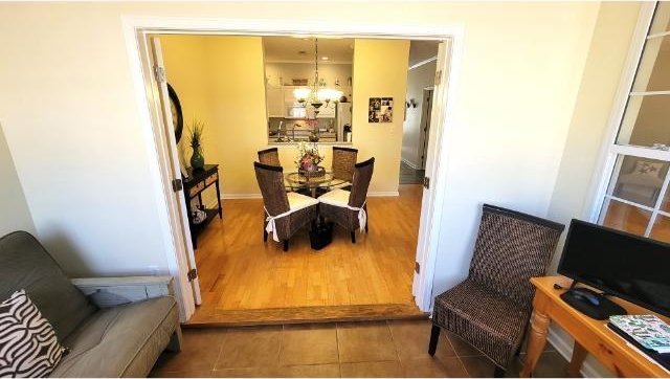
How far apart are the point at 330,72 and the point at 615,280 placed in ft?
22.1

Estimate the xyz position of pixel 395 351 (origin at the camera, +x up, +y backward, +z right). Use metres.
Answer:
(-1.11, -1.86, 0.41)

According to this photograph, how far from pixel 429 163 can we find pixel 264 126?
339cm

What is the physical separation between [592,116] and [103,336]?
3.03m

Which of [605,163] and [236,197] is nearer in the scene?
[605,163]

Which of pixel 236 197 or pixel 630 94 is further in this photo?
pixel 236 197

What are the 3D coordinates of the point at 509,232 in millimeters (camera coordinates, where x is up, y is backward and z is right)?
(-278, -1742, 1116)

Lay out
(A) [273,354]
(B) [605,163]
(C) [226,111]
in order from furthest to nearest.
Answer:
1. (C) [226,111]
2. (A) [273,354]
3. (B) [605,163]

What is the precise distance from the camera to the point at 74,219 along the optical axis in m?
1.80

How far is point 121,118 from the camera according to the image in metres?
1.63

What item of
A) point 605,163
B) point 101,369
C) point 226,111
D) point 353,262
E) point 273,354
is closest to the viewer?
point 101,369

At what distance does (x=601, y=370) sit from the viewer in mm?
1560

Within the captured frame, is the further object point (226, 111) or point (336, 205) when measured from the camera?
point (226, 111)

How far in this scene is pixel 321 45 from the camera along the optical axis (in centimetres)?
520

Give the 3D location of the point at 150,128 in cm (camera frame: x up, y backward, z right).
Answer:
(37, -165, -112)

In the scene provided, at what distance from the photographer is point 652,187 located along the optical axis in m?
1.38

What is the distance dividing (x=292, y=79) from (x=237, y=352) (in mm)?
6473

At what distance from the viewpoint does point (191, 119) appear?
381cm

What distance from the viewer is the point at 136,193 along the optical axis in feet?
5.81

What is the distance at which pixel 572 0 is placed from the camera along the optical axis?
5.15 feet

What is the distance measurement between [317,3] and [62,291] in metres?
2.18

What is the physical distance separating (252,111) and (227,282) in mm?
2988

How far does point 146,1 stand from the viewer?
147cm
